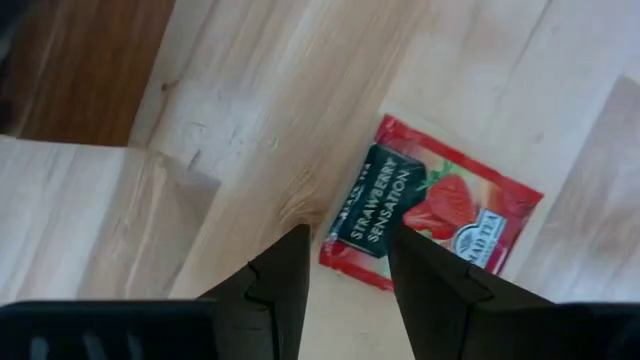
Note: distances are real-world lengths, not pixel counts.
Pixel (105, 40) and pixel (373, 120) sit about 95 millimeters from each other.
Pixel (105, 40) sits 97 millimeters from the camera.
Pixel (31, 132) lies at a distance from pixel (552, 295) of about 197 millimeters.
